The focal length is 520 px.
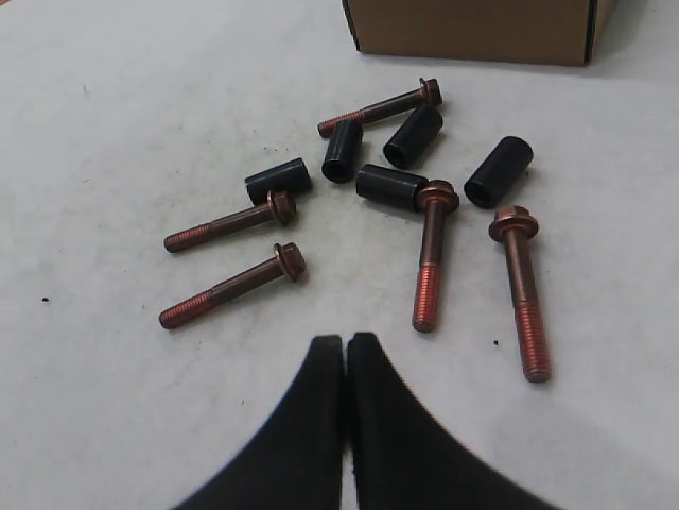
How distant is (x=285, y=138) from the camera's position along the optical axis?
0.323 metres

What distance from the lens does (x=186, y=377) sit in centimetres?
23.0

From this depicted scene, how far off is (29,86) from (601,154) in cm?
46.0

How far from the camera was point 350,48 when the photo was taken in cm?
37.2

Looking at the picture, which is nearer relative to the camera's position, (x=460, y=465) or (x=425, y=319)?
(x=460, y=465)

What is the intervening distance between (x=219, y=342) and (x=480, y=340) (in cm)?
11.6

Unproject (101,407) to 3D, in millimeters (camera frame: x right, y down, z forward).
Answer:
(-107, 77, 231)

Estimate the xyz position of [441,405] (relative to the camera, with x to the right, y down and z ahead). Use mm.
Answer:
(37, 64, 195)

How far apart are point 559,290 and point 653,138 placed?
99 mm

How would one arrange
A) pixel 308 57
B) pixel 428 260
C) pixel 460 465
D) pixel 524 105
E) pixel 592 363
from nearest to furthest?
pixel 460 465 < pixel 592 363 < pixel 428 260 < pixel 524 105 < pixel 308 57

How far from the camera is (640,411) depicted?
0.177 m

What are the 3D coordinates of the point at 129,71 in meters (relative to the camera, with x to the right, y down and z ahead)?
(-0.177, -0.133, 0.434)

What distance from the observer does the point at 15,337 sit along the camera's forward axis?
27.2 cm

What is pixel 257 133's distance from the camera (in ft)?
1.100

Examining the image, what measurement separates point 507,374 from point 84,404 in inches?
7.22

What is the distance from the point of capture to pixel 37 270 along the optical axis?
302mm

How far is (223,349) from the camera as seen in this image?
23.5cm

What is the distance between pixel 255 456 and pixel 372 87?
29.2 centimetres

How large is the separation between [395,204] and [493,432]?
0.113 metres

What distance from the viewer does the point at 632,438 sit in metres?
0.173

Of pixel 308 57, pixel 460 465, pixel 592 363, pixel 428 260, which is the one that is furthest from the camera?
pixel 308 57

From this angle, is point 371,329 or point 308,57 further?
point 308,57
